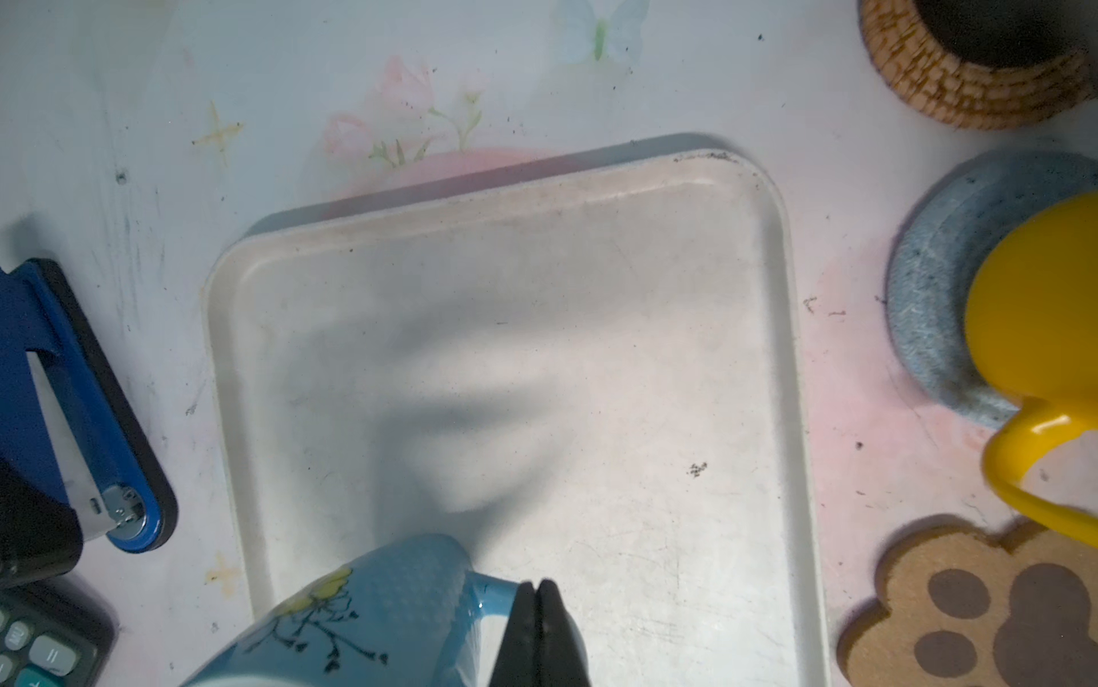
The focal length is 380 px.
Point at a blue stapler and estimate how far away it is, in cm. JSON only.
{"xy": [86, 375], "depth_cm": 20.5}
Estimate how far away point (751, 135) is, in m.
0.170
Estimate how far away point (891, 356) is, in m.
0.169
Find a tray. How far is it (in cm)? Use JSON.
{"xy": [509, 368], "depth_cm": 18.5}
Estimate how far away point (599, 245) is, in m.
0.177
